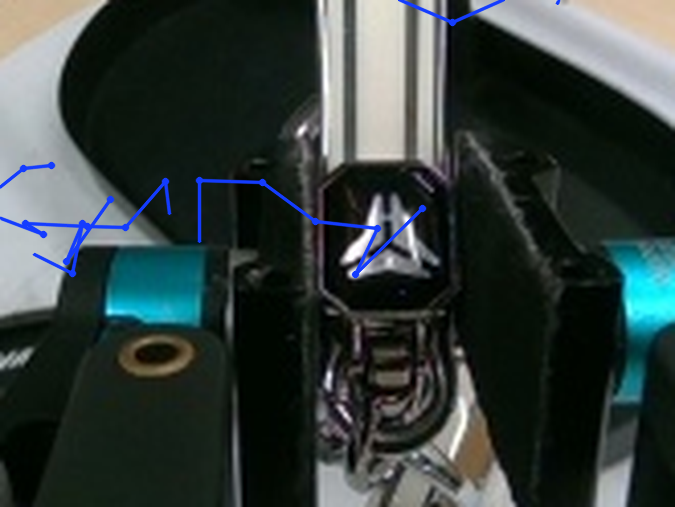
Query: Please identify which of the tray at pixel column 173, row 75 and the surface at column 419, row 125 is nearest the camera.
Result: The surface at column 419, row 125 is closer to the camera.
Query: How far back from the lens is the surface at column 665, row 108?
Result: About 35.6 cm.
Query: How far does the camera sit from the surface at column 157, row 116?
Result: That's 39.6 cm.
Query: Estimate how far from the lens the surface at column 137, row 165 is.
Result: I'd estimate 38.3 cm.
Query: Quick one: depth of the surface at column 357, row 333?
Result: I'd say 9.4 cm.
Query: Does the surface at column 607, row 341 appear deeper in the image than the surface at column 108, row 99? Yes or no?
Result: No
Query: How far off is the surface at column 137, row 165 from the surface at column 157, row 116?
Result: About 2.8 cm apart.
